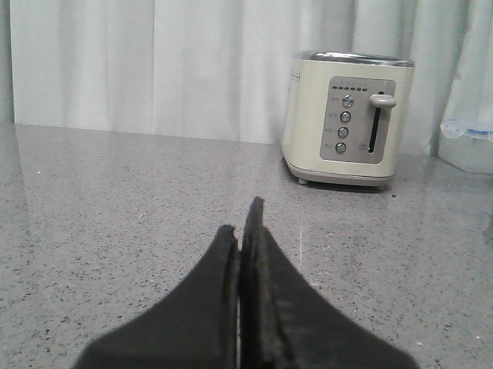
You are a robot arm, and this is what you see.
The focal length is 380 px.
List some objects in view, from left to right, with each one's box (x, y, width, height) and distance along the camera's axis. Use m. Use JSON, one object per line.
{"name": "cream toaster", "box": [282, 52, 132, 134], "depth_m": 0.487}
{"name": "clear plastic container", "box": [438, 120, 55, 54], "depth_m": 0.656}

